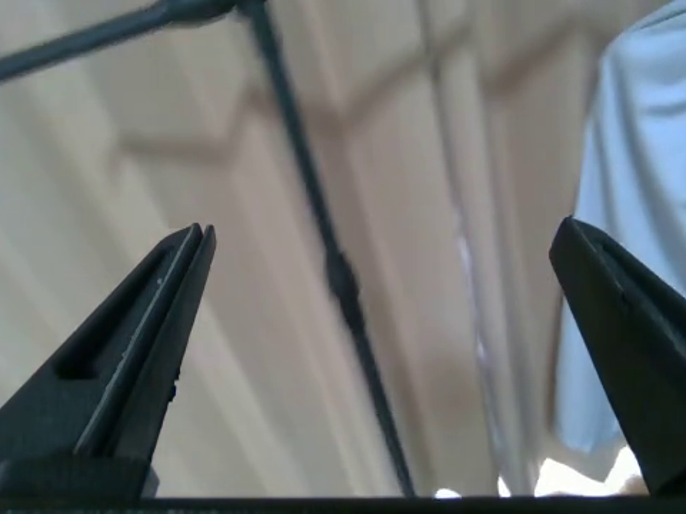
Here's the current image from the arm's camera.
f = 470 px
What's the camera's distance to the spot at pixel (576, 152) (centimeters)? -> 60.4cm
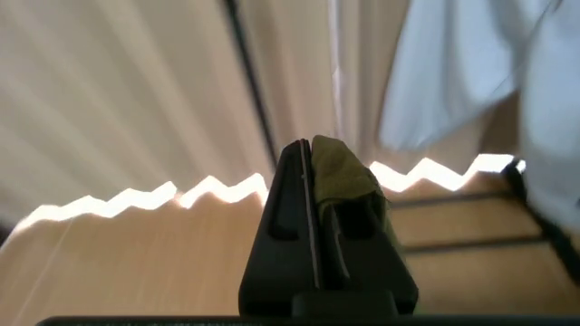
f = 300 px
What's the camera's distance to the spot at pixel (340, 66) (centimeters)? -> 67.0cm
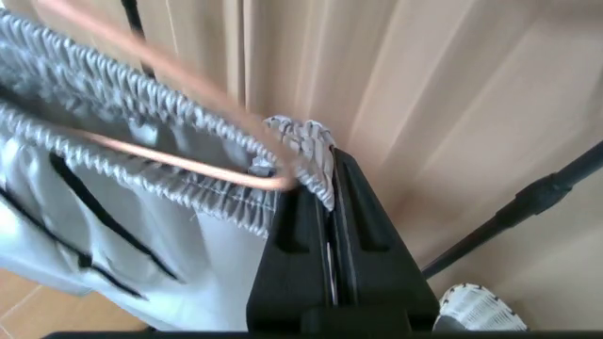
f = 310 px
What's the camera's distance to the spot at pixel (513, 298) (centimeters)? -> 65.1cm
